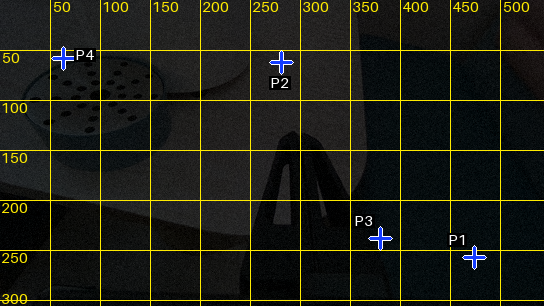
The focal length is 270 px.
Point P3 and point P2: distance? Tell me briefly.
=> roughly 40.2 centimetres
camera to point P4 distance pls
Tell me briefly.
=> Approximately 35.8 centimetres.
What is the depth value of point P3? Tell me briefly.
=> Roughly 55.9 centimetres.
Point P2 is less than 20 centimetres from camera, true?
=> No
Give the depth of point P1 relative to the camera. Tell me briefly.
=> About 55.0 centimetres.
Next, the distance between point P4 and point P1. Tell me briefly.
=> Approximately 79.0 centimetres.
